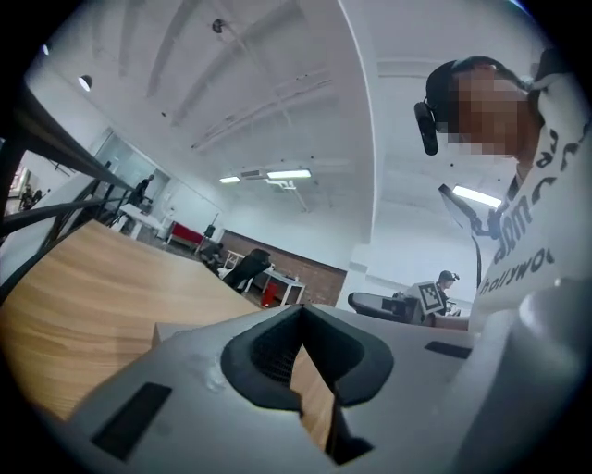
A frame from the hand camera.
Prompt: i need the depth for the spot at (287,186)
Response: Roughly 3147 millimetres

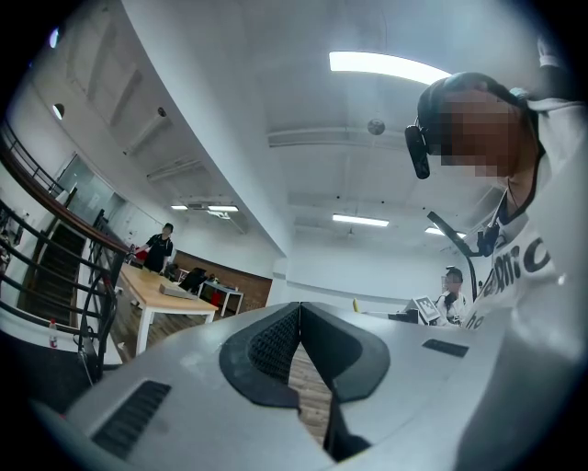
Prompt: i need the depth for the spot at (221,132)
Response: Roughly 1183 millimetres

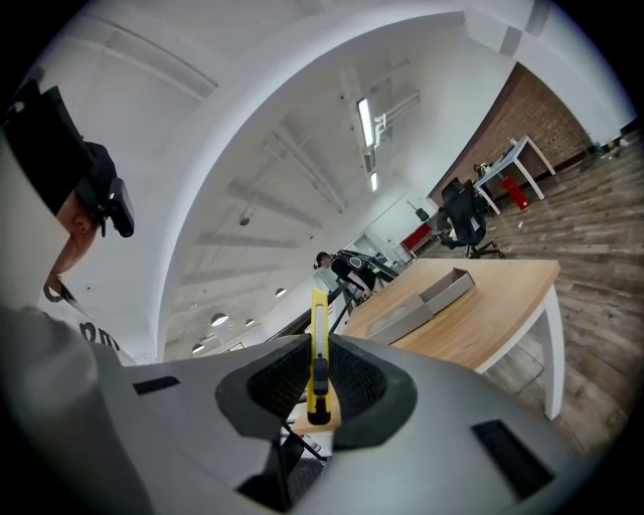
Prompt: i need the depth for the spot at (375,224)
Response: Roughly 4596 millimetres

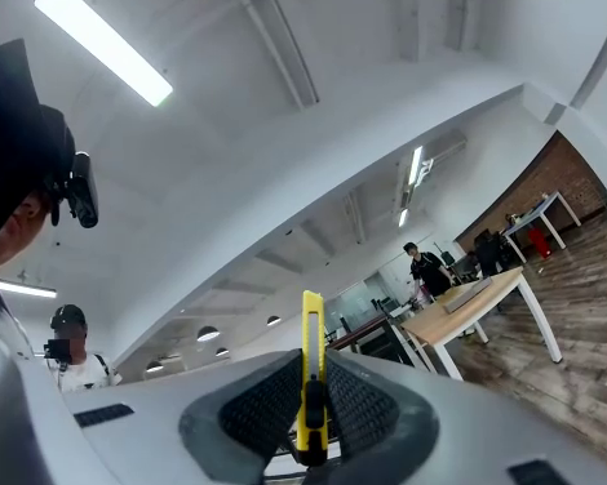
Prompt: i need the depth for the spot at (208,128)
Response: Roughly 1916 millimetres

